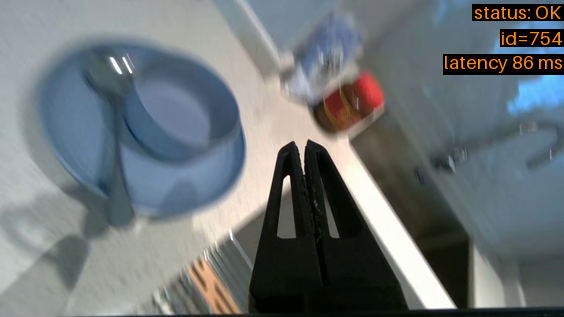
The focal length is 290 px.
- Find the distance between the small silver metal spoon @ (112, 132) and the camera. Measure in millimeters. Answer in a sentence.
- The small silver metal spoon @ (112, 132) sits about 267 mm away.
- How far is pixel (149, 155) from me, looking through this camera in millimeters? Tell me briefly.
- Maybe 284 mm.
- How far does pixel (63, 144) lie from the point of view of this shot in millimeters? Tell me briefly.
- Estimated at 232 mm.
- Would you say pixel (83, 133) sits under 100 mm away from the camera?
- No
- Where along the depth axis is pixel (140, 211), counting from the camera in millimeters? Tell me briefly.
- Depth: 253 mm.
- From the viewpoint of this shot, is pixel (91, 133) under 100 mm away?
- No
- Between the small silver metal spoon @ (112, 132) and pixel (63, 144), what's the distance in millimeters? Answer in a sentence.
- That's roughly 43 mm.
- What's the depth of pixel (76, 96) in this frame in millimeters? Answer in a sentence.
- It's 255 mm away.
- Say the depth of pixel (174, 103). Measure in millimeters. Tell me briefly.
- Maybe 324 mm.
